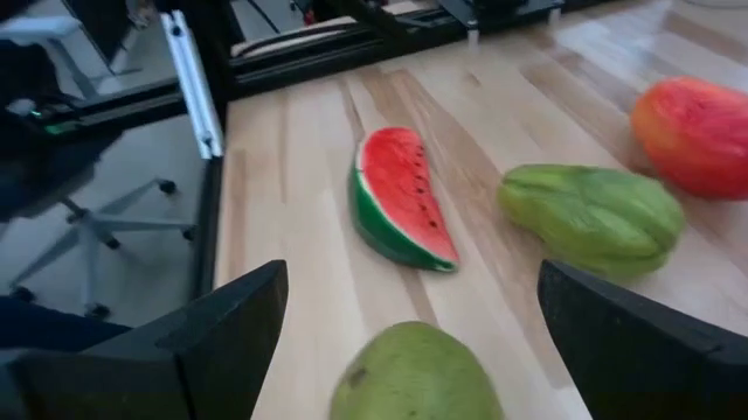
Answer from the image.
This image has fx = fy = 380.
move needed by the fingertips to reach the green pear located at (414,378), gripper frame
Right 0.3 centimetres; down 4.8 centimetres; forward 1.0 centimetres.
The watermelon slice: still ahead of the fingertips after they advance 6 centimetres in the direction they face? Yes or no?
Yes.
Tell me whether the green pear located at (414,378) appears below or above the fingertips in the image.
Below.
